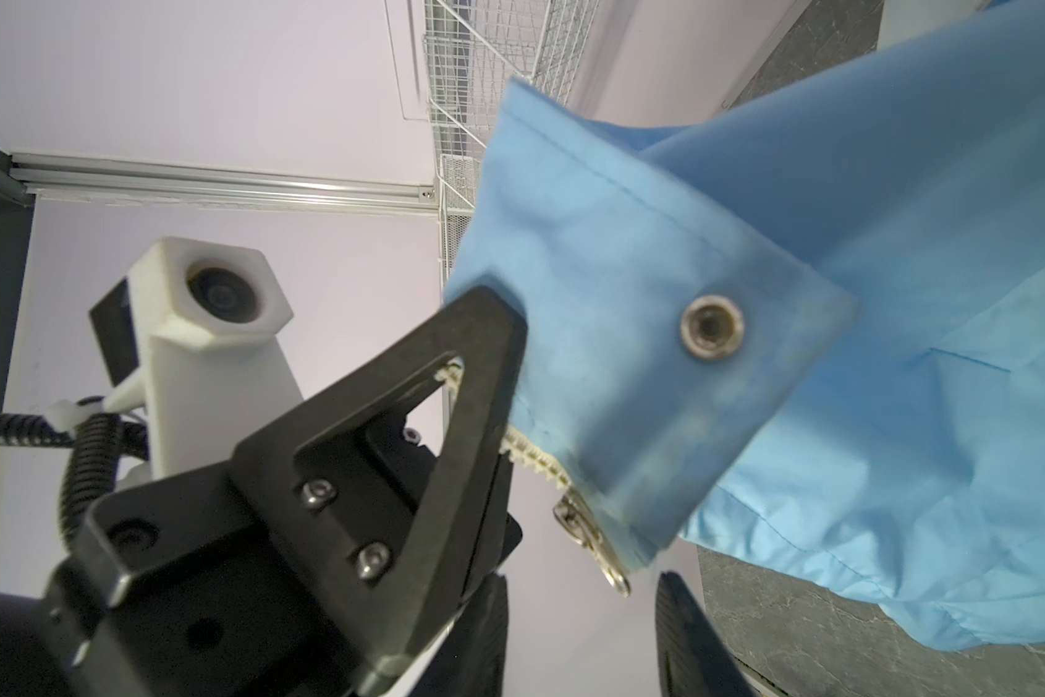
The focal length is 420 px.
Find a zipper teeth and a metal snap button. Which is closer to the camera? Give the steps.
Zipper teeth: pixel (523, 452), depth ≈ 10.4 cm
Metal snap button: pixel (712, 318), depth ≈ 7.9 cm
Comparison: 7.9 < 10.4
Closer: metal snap button
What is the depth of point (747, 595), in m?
0.561
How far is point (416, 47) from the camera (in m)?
0.462
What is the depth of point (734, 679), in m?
0.061
